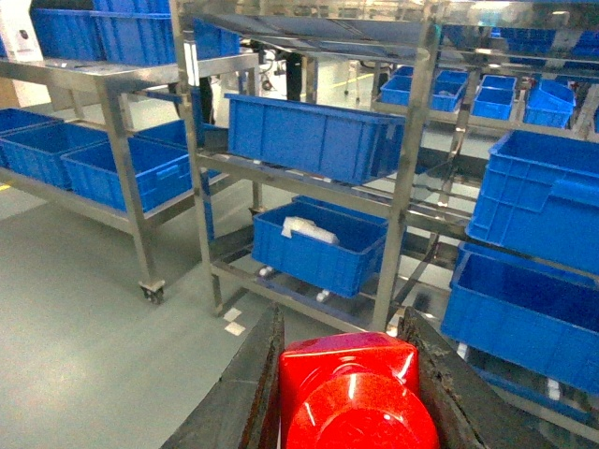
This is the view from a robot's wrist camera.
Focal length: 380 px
Find the difference in distance from the camera, the shelf at (404,187) versus the red block at (354,393). No need to be exact. Tell me briefly.
Estimated 767 millimetres.
For point (44,20) and point (289,32), how much farther from the camera is the first? No need to be exact. Tell me briefly.
Something like 406 millimetres.
Which is closer: point (124,81), point (582,372)? Tell me briefly.
Closer: point (582,372)
Which has the larger depth value, point (199,172) or point (296,406)? Answer in a sentence.
Point (199,172) is further.
Can you tell how far point (465,282) is from the camera? No need to be exact. Tell me briefly.
1250 millimetres, roughly.
In the actual world, the shelf at (404,187) is how far from the red block at (354,393)? No need to be exact. Answer in a sentence.
That's roughly 808 millimetres.
Determine the distance from point (124,81) to point (582,372). No need to be exact. Tell me briefly.
roughly 1501 millimetres
